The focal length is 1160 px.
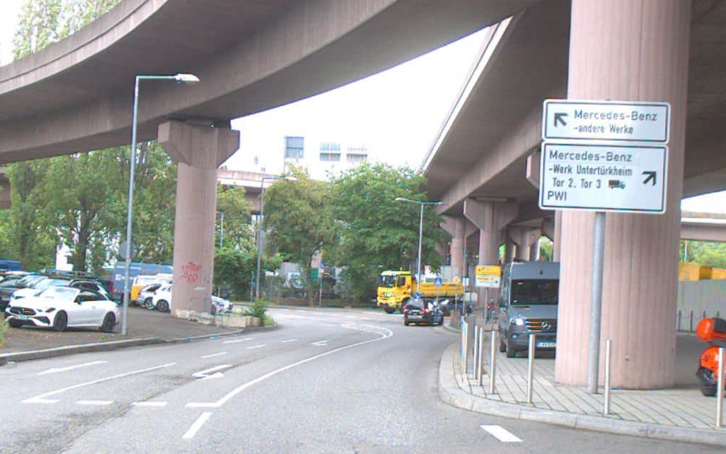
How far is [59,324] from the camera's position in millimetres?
36812

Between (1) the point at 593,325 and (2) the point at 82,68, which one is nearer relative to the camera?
(1) the point at 593,325

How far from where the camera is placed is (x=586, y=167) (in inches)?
714

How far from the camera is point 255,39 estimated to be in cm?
4690

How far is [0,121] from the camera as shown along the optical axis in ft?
243

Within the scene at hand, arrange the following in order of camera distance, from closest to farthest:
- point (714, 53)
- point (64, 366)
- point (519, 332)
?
point (64, 366)
point (519, 332)
point (714, 53)

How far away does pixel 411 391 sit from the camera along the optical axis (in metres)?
19.6

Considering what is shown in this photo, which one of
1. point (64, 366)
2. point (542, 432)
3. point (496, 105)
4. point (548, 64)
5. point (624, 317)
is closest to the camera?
point (542, 432)

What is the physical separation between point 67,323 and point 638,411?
25491 mm

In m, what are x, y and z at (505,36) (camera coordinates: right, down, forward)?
(6.04, -7.66, 49.66)

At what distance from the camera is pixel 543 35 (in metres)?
49.4

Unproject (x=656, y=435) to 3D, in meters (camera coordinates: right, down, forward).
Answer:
(3.48, 2.36, 13.79)

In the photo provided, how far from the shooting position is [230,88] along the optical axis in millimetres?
49372

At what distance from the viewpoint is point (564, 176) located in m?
18.1

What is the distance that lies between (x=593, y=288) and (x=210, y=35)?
31750 millimetres

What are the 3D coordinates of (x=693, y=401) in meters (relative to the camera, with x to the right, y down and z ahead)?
(4.86, 2.46, 17.14)

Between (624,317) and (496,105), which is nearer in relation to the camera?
(624,317)

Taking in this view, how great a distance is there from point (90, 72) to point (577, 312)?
43091 mm

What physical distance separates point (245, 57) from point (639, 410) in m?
34.8

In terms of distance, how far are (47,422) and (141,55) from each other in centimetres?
4080

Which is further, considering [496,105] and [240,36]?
[496,105]

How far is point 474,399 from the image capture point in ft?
54.2

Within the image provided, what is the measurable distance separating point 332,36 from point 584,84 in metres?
19.2
